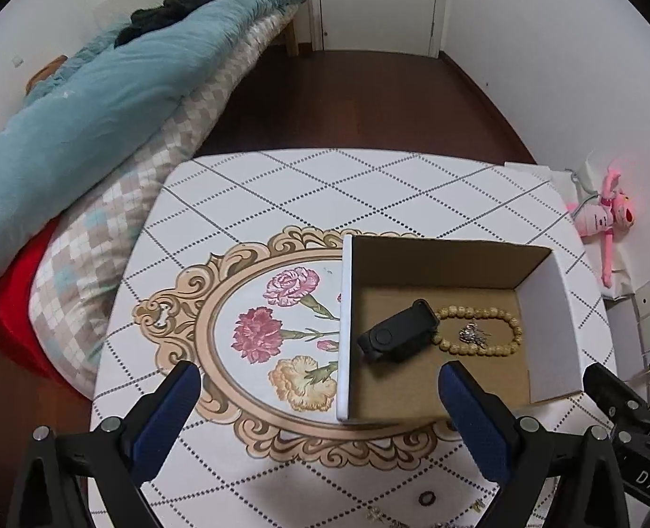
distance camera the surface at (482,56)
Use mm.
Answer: 1124 mm
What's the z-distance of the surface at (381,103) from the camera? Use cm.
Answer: 123.7 cm
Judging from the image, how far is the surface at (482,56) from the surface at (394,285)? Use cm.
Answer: 168.8 cm
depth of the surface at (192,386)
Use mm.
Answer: 94 mm
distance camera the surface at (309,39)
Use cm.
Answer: 162.1 cm
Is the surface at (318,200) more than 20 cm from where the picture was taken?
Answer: yes
